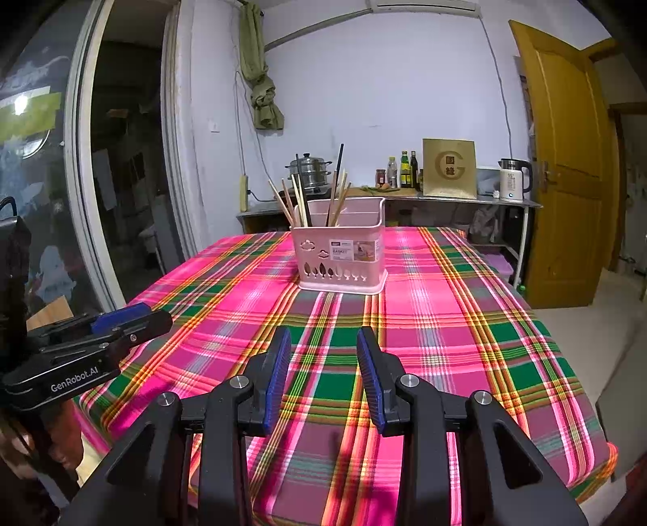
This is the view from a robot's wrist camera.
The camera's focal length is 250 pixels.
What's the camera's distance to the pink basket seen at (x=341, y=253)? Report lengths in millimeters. 379
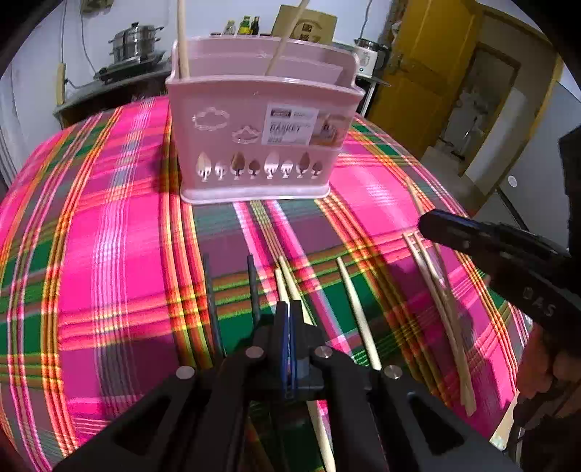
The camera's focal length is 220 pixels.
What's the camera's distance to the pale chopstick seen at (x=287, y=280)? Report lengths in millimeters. 155
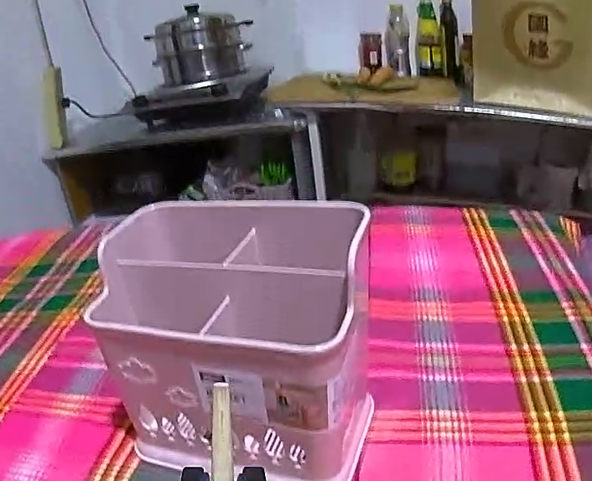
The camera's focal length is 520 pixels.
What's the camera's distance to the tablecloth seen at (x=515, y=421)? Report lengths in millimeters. 305
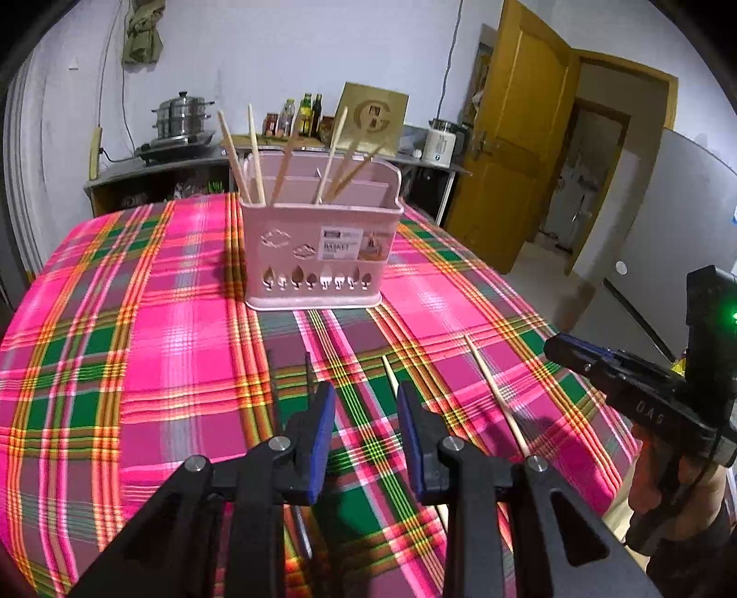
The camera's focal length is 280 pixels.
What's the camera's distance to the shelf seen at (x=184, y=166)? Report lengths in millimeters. 812
